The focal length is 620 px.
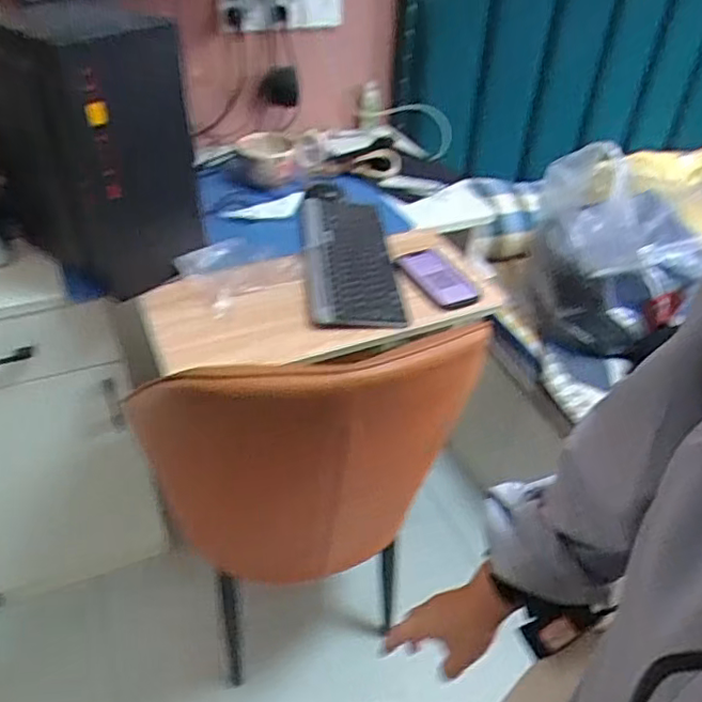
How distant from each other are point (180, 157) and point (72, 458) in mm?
610

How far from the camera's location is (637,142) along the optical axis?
1.876 m

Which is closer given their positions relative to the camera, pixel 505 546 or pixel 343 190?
pixel 505 546

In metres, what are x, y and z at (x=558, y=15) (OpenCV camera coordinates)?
(0.517, -0.836, 1.530)

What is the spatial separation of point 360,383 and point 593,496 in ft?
0.852

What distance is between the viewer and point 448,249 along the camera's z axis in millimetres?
1066

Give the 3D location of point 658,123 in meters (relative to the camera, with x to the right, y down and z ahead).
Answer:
(0.946, -0.700, 1.889)

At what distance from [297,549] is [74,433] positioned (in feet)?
1.695

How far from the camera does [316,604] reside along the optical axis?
4.425ft

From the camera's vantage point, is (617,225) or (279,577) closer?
(279,577)

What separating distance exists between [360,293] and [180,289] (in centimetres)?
28.7

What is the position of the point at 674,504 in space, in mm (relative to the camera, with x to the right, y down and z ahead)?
(140, 66, 266)

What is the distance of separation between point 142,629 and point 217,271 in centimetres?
98.6

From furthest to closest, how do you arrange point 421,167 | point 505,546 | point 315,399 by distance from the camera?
1. point 421,167
2. point 315,399
3. point 505,546

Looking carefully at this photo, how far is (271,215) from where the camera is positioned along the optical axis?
113.8cm

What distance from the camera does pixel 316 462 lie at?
715mm

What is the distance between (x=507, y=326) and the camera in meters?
1.363

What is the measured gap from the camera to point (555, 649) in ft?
1.700

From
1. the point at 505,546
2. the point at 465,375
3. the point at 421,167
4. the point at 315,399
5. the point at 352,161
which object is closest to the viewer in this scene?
the point at 505,546

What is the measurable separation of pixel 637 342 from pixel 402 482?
0.706 metres

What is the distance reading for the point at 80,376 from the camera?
105.0cm

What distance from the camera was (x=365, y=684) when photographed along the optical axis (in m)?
1.289
